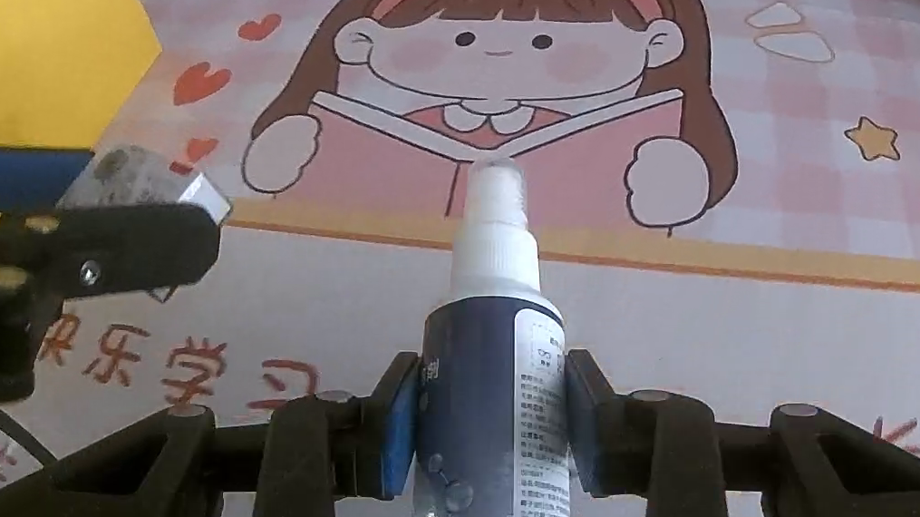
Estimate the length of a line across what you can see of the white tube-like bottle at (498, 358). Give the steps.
Real size ≈ 2.8 cm
Edges: (423, 358), (563, 358)
Size in pixels = 563 − 423 = 140 px
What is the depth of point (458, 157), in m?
0.270
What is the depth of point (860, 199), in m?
0.235
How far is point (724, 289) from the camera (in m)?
0.219
